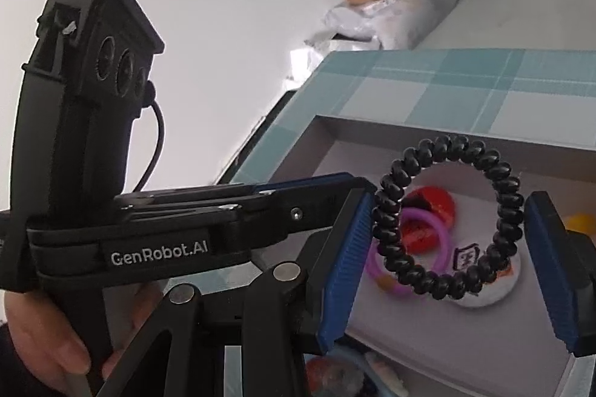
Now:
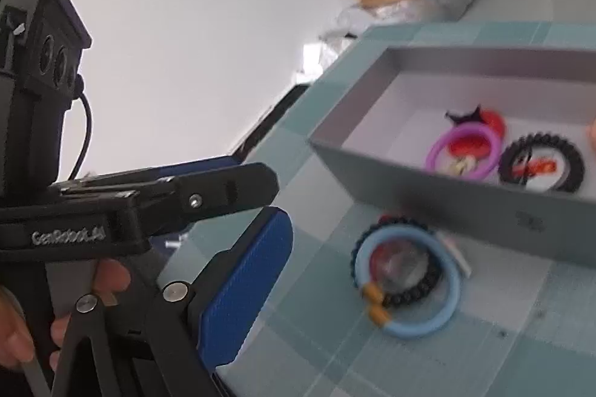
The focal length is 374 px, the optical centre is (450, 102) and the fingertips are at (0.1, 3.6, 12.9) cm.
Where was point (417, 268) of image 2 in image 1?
[353, 381]
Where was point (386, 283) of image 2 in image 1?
[324, 392]
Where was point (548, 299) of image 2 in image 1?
out of view
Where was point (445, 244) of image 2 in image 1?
[377, 368]
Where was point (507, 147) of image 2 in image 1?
[457, 242]
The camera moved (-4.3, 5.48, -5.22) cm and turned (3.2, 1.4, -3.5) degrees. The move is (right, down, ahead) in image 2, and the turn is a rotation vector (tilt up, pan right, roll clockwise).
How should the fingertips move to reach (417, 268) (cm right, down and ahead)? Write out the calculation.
Match in image 1: (353, 381)
Lens distortion: too large to triangulate
Depth by eye ≈ 19.4 cm
Right of the camera ≈ -1.8 cm
Down from the camera ≈ 9.3 cm
Offset = (right, down, depth) − fingertips = (-1.8, 9.3, 19.4) − (0.1, 3.6, 12.9) = (-1.9, 5.7, 6.5) cm
Between the fingers? no
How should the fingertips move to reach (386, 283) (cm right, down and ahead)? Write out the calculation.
Match in image 1: (324, 392)
Lens distortion: too large to triangulate
Depth by eye ≈ 18.5 cm
Right of the camera ≈ -3.5 cm
Down from the camera ≈ 9.9 cm
Offset = (right, down, depth) − fingertips = (-3.5, 9.9, 18.5) − (0.1, 3.6, 12.9) = (-3.6, 6.3, 5.6) cm
Between the fingers? no
